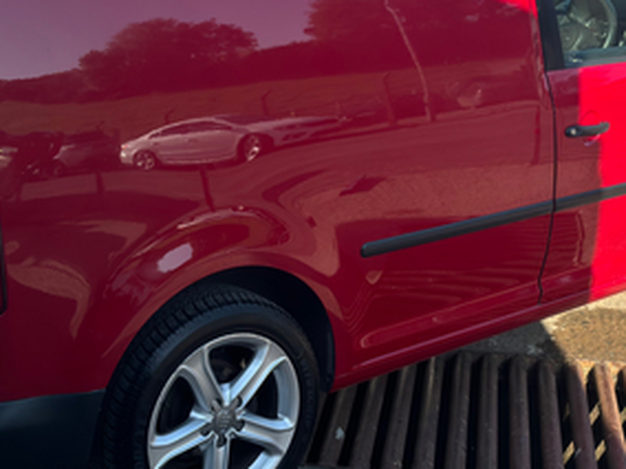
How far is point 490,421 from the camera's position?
383 cm

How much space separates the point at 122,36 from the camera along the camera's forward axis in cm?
257

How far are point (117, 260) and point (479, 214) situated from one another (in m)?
1.23

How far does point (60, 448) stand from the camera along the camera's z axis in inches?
107

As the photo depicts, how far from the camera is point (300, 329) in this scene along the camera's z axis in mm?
3152

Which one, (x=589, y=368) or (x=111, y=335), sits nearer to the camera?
(x=111, y=335)

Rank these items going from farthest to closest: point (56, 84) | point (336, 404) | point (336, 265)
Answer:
point (336, 404), point (336, 265), point (56, 84)

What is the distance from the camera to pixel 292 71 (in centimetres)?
286

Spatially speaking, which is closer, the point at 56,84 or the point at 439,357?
the point at 56,84

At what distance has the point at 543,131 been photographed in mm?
3457

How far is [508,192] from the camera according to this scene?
345 cm

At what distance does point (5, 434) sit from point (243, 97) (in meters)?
0.98

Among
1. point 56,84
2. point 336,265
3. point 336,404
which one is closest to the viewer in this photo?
point 56,84

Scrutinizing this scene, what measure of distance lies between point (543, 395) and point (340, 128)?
149 centimetres

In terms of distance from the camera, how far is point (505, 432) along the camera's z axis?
3.99 m

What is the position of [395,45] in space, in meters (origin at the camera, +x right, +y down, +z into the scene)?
(0.22, -0.52, 3.07)

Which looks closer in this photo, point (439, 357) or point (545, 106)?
point (545, 106)

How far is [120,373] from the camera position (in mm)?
2786

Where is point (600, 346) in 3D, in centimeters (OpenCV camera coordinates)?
(108, 42, 433)

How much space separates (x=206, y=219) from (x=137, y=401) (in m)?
0.48

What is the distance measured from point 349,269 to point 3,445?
1.05 m

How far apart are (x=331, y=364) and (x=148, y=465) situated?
0.65m

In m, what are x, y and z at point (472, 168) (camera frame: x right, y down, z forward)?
(0.47, -0.19, 3.33)
